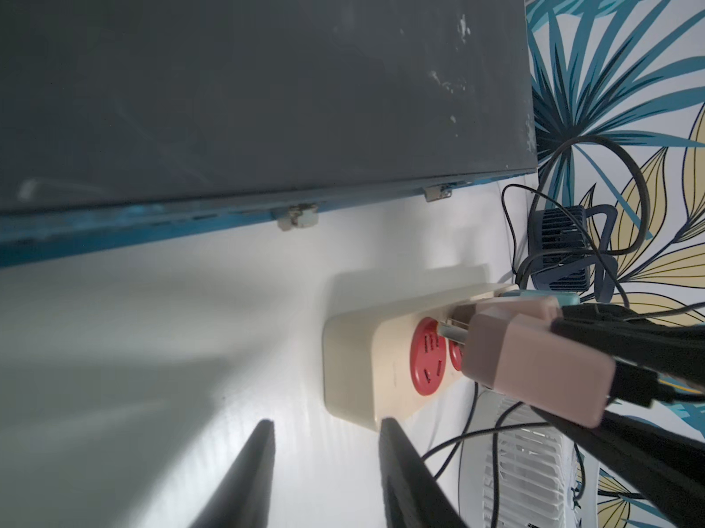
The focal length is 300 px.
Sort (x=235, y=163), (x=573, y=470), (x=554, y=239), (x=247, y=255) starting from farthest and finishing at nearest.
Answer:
(x=554, y=239) > (x=573, y=470) > (x=247, y=255) > (x=235, y=163)

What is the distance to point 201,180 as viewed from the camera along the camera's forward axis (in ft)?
0.186

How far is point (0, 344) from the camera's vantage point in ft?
0.199

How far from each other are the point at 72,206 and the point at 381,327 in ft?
0.355

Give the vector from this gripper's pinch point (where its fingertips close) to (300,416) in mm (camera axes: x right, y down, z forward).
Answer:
(-14, 12, 32)

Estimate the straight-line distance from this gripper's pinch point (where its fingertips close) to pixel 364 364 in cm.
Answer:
3.4

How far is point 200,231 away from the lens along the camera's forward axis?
95 mm

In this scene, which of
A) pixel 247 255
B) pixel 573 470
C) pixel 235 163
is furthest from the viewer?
pixel 573 470

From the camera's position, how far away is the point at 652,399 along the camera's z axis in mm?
116

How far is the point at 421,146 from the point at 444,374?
0.379 feet

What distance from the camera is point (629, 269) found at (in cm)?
56.1

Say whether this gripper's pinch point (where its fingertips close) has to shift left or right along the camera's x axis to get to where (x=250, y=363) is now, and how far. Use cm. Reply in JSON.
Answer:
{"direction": "left", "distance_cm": 3.0}

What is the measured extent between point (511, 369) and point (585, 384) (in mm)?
21

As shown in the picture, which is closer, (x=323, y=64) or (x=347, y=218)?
(x=323, y=64)

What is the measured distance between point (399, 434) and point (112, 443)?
80 mm

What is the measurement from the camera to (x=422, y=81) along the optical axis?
0.441ft

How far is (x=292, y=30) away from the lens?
7.7 centimetres

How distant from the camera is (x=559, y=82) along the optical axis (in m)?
0.579

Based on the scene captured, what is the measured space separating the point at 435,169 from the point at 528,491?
23.5 centimetres

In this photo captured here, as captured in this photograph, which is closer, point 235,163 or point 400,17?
point 235,163

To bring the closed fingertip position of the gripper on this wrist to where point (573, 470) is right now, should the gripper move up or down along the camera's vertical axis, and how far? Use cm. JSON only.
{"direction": "down", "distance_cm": 11.7}

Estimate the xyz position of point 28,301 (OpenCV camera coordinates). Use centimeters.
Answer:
(-7.8, 0.9, 6.5)

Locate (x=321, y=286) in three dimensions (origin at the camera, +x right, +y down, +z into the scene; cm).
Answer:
(-1.5, 1.0, 14.1)

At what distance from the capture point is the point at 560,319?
0.124 metres

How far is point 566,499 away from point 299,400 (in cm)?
25.0

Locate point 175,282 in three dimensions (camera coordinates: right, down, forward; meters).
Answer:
(-0.057, 0.006, 0.090)

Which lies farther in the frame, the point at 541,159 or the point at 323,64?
the point at 541,159
